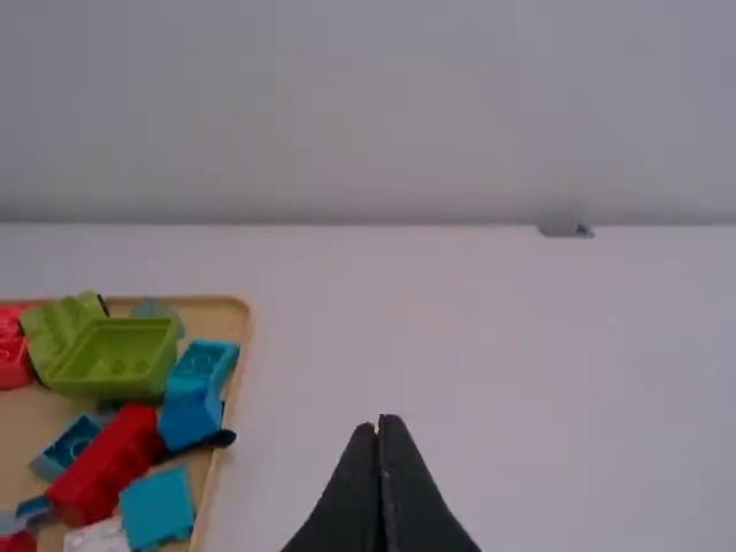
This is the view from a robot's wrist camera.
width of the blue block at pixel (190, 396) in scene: 4.0 centimetres.
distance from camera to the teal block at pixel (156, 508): 23.8 centimetres.
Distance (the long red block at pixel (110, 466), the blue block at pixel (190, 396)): 6.0 centimetres.
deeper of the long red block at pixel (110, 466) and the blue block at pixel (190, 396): The blue block.
